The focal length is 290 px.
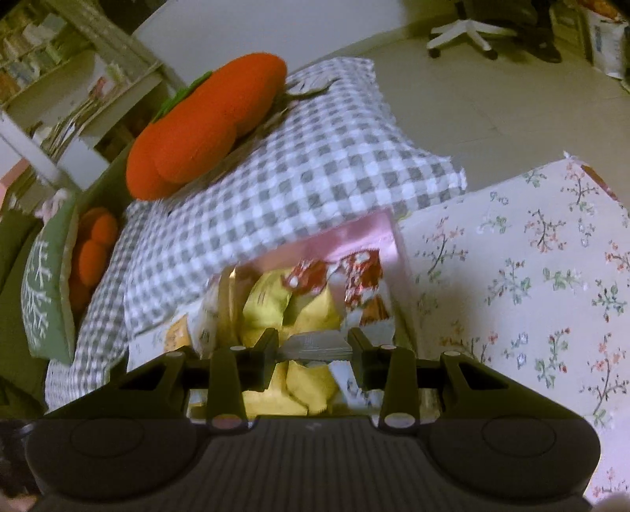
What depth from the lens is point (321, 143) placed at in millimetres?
361

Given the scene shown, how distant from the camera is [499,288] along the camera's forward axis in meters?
0.230

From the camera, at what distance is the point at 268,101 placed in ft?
1.338

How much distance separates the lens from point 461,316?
237mm

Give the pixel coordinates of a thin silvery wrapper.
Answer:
[315,344]

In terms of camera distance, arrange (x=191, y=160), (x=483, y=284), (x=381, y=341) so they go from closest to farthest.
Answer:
(x=381, y=341), (x=483, y=284), (x=191, y=160)

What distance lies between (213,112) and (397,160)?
26.6cm

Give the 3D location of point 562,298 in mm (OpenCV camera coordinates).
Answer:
(225, 27, 190)

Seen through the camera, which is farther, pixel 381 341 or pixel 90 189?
pixel 90 189

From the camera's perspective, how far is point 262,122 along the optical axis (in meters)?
0.477

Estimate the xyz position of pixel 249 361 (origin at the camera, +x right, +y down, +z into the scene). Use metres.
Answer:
(-0.023, 0.034, 0.100)

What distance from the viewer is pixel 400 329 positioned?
0.686 feet

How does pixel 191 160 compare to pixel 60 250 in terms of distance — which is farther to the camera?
pixel 60 250

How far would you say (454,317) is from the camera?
240mm

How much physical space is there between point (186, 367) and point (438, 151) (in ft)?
3.107

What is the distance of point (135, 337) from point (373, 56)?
191.1cm

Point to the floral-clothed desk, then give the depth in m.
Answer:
[532, 276], 0.217 m

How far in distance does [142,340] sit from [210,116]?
39.7cm

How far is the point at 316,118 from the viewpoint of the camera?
417 mm
